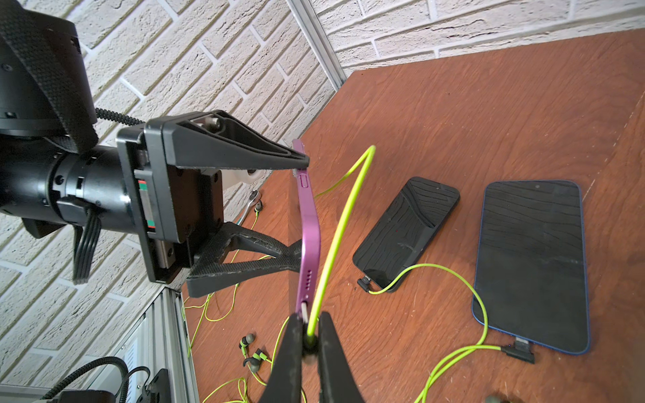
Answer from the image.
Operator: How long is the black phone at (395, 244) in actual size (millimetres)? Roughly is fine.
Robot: 158
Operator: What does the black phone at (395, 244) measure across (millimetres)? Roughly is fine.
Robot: 67
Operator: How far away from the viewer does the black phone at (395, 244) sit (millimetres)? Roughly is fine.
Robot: 282
